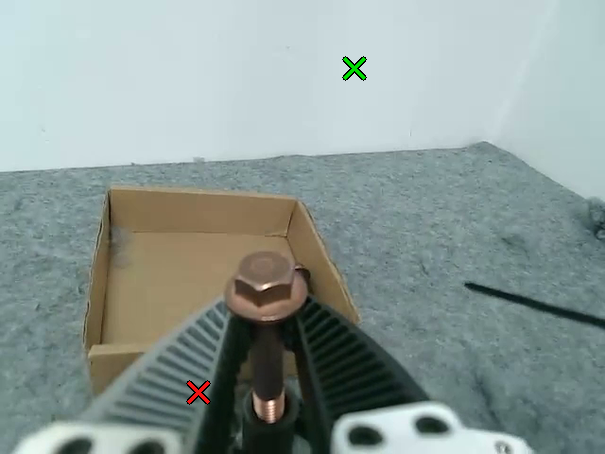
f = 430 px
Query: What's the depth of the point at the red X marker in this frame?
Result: 82 mm
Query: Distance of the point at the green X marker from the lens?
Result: 515 mm
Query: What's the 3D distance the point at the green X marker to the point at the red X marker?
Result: 495 mm
